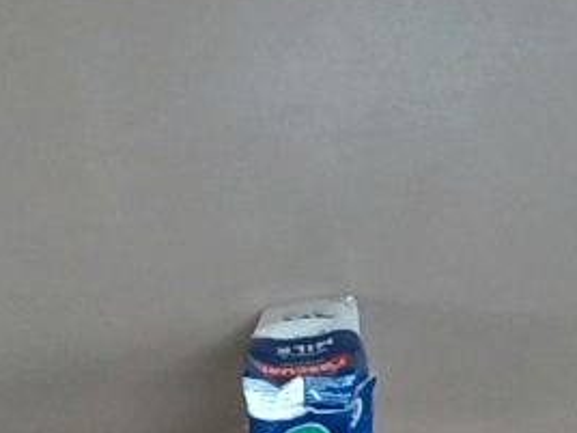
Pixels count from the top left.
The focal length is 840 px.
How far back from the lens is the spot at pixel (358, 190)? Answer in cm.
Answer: Around 63.4 cm.
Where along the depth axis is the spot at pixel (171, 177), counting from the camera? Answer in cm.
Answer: Around 63.2 cm.
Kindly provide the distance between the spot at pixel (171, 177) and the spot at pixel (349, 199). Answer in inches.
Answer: It comes to 5.3 in.
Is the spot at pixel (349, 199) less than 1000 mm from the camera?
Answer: Yes
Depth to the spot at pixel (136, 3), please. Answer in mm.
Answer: Approximately 626 mm.
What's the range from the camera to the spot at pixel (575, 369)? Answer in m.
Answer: It's about 0.643 m away.
